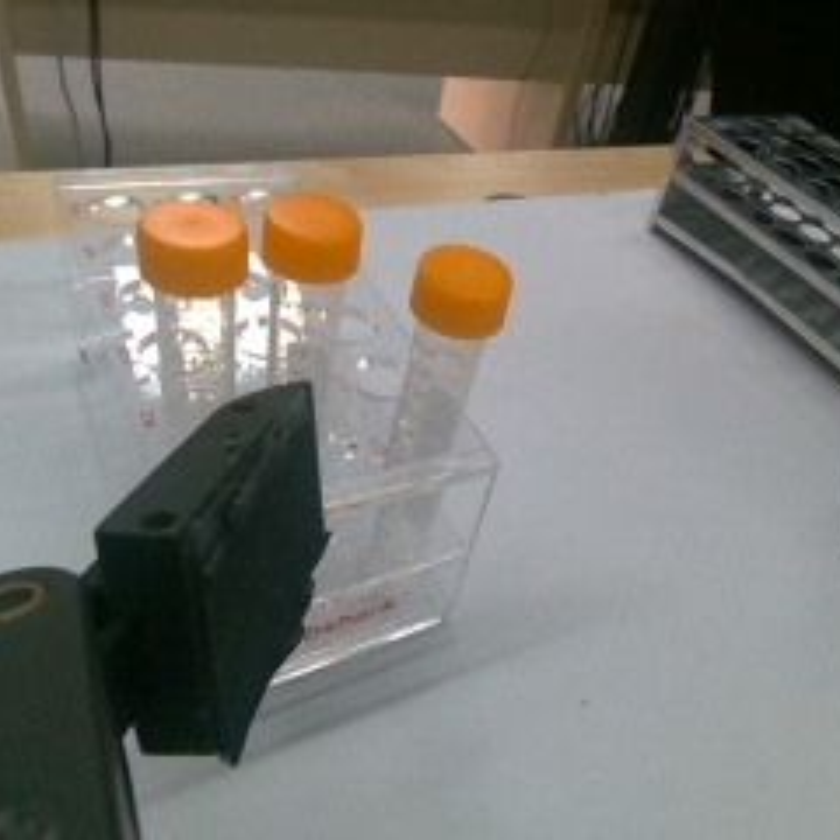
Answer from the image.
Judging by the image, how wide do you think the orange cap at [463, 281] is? approx. 0.020 meters
